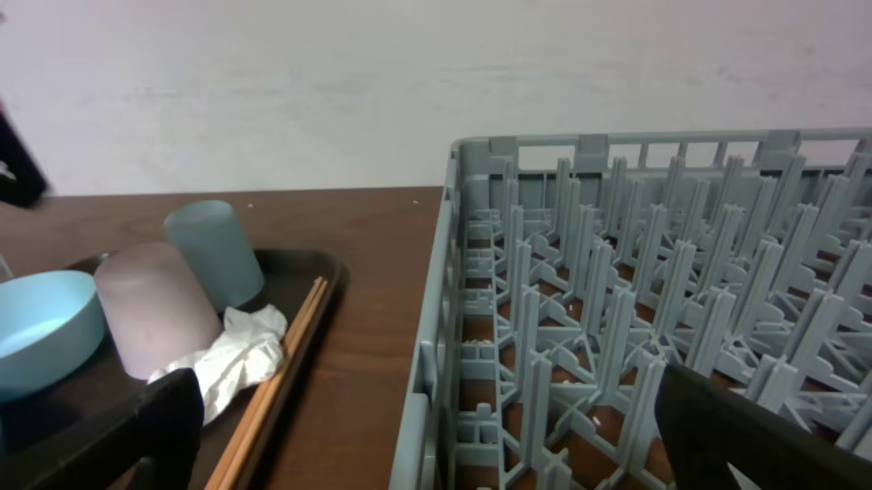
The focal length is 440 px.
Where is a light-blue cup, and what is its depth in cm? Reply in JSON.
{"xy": [205, 230], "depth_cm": 36.7}
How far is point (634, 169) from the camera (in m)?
0.472
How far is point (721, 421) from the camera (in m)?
0.073
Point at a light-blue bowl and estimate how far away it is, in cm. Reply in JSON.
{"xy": [56, 306], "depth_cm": 38.4}
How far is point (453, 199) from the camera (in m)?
0.349
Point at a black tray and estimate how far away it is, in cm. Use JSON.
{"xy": [98, 387], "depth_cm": 32.4}
